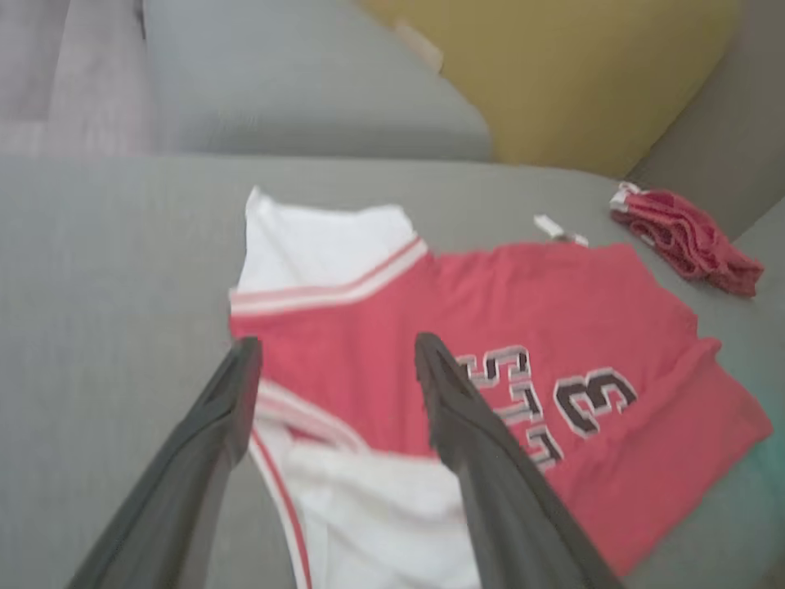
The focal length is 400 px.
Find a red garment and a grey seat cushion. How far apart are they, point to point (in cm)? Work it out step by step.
Red garment: pixel (665, 219), depth: about 44.4 cm
Grey seat cushion: pixel (290, 80), depth: about 59.9 cm
Difference across the image: about 50.8 cm
Depth difference = 59.9 - 44.4 = 15.5 cm
Distance = sqrt(difference across the image^2 + depth difference^2) = sqrt(50.8^2 + 15.5^2) = 53.1 cm
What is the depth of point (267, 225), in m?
0.309
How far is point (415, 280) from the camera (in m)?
0.297
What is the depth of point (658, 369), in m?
0.318
